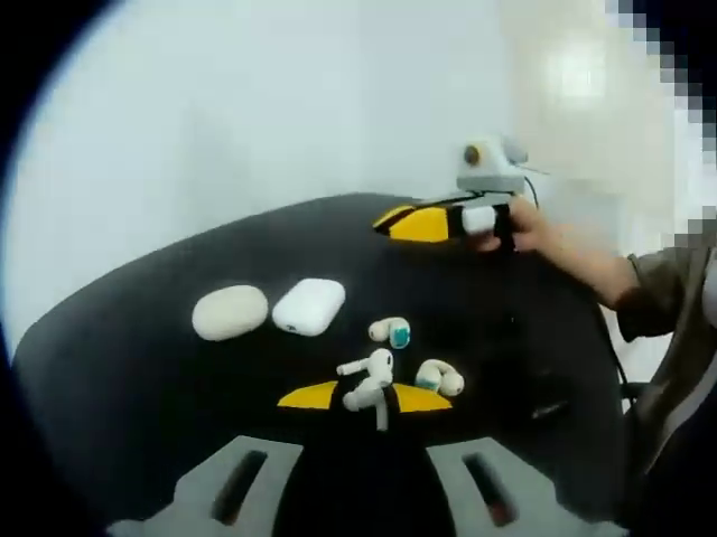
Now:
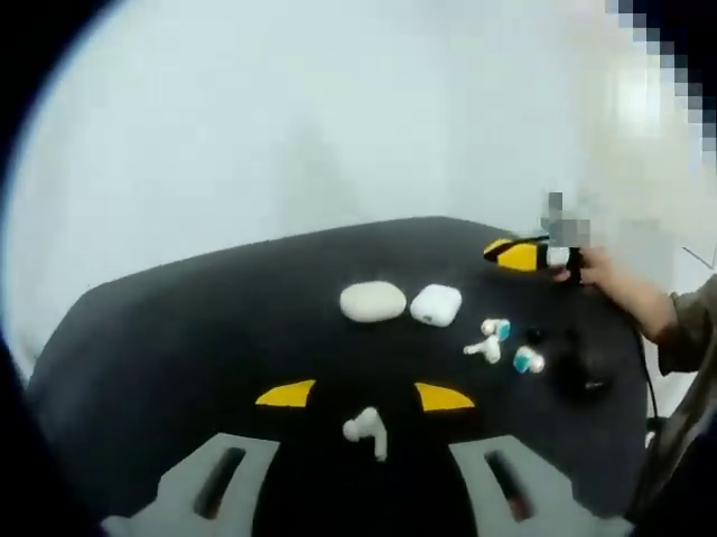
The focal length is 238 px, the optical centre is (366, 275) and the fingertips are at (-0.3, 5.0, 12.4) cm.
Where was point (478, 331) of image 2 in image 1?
[365, 338]
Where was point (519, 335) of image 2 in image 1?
[426, 336]
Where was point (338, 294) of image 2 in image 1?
[193, 307]
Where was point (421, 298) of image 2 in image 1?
[287, 300]
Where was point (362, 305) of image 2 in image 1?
[211, 322]
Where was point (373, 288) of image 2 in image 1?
[231, 294]
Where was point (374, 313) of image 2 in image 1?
[228, 328]
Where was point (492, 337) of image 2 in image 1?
[381, 348]
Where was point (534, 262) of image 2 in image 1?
[446, 229]
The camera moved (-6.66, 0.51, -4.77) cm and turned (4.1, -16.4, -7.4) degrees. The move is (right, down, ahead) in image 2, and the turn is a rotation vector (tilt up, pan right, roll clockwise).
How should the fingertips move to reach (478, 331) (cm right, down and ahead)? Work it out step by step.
Match in image 1: (365, 338)
Lens distortion: too large to triangulate
Depth ≈ 20.2 cm
Right of the camera ≈ 10.5 cm
Down from the camera ≈ 5.3 cm
From the fingertips = (right, down, depth) - fingertips = (10.5, 5.3, 20.2) - (-0.3, 5.0, 12.4) = (10.8, 0.3, 7.8) cm
If I closed now, would that point be between the fingertips? no
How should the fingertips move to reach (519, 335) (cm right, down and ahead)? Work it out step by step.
Match in image 1: (426, 336)
Lens distortion: too large to triangulate
Depth ≈ 19.1 cm
Right of the camera ≈ 14.8 cm
Down from the camera ≈ 5.8 cm
From the fingertips = (right, down, depth) - fingertips = (14.8, 5.8, 19.1) - (-0.3, 5.0, 12.4) = (15.1, 0.8, 6.7) cm
If I closed now, would that point be between the fingertips? no
